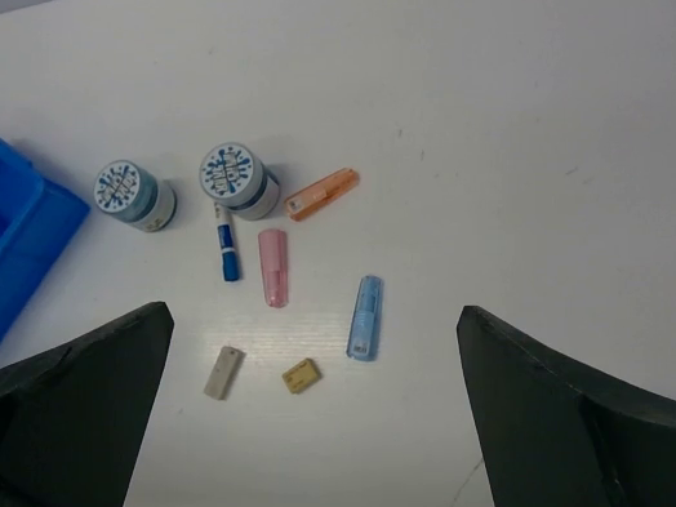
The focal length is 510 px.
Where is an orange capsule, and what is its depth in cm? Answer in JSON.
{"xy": [321, 195], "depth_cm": 54.3}
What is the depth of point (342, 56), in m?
0.591
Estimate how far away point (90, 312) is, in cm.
60.3
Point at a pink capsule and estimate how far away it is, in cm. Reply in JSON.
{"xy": [274, 266], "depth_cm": 54.1}
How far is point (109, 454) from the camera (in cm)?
11.1
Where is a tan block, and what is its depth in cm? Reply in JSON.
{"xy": [302, 376], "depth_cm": 50.7}
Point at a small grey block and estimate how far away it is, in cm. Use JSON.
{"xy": [223, 373], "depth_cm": 53.4}
